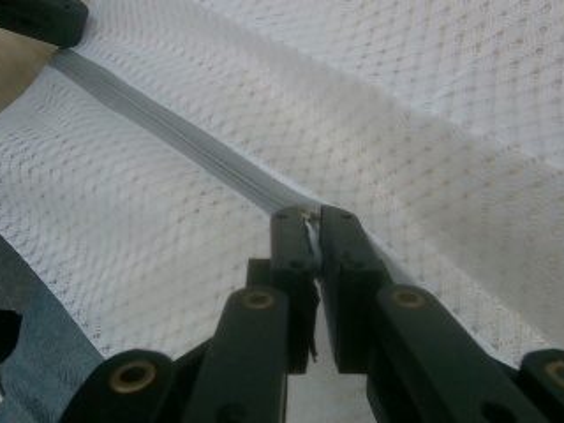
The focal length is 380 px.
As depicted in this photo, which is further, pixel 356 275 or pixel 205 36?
pixel 205 36

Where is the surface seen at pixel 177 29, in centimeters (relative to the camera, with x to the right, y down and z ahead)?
(-5.3, -9.2, 19.1)

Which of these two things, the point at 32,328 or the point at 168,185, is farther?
the point at 32,328

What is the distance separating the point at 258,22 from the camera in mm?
174

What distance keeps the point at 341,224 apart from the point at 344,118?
0.073 metres

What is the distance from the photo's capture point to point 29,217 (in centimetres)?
18.6

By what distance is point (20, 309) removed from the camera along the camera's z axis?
103.7 centimetres

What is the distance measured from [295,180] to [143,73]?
0.102 meters

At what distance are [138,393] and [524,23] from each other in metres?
0.160

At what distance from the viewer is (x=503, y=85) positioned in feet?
0.442

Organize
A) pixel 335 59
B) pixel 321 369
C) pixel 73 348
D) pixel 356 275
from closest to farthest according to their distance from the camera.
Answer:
pixel 356 275 → pixel 321 369 → pixel 335 59 → pixel 73 348

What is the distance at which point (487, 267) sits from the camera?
12.7 cm

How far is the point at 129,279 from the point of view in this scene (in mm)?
167

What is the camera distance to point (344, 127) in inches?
6.06

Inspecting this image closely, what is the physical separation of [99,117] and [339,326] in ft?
0.569

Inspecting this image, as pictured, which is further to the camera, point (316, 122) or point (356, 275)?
point (316, 122)

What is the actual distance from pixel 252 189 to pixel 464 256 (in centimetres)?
8.4

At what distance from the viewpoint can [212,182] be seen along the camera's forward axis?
0.547 feet

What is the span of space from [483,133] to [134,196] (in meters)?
0.143

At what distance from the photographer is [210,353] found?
0.187 ft

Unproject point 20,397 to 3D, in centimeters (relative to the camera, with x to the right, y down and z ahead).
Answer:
(-15.9, 11.3, 22.9)

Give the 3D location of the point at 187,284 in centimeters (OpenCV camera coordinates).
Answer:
(-3.9, 3.1, 16.0)

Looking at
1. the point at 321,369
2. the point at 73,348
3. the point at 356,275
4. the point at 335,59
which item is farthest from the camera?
the point at 73,348
